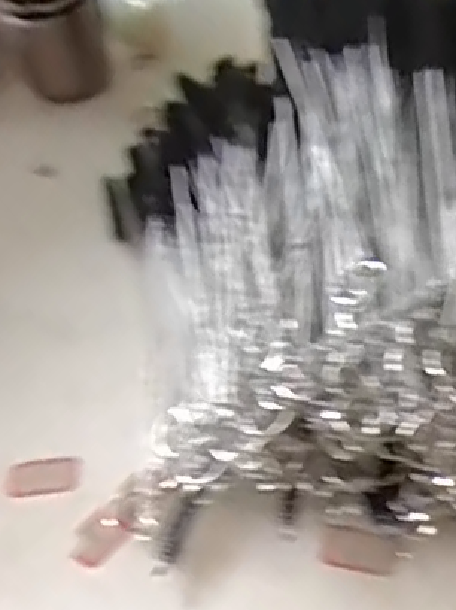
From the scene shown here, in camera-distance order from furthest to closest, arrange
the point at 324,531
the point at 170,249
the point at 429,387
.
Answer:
the point at 170,249
the point at 324,531
the point at 429,387

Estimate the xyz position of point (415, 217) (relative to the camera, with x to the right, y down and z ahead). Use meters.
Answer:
(0.091, -0.042, 0.415)

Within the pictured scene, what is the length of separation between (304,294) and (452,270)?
0.251ft

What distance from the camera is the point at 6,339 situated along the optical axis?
1.835 ft

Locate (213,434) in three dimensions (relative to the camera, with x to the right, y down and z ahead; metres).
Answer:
(-0.007, 0.064, 0.414)

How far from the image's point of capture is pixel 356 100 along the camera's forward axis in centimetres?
47.8

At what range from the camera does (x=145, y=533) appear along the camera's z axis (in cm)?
41.7

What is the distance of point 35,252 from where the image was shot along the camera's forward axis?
0.597m

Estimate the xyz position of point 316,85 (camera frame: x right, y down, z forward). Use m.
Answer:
(0.051, -0.125, 0.499)

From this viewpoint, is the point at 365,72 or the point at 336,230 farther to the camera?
the point at 365,72

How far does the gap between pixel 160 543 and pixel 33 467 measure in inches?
3.60

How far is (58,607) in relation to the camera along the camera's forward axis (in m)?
0.396

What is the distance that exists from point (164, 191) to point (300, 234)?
5.04 inches

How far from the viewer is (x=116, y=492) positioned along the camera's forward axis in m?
0.438

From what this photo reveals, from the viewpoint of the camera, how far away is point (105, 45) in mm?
734

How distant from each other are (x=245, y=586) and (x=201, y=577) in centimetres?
2.2

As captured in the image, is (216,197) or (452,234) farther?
(216,197)

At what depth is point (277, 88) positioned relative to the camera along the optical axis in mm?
511

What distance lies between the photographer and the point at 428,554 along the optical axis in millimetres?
386

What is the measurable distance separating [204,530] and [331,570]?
0.065m

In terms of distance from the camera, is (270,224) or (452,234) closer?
(452,234)

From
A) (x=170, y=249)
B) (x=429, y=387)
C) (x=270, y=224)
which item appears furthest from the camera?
(x=170, y=249)

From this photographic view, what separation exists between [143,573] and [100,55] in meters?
0.474
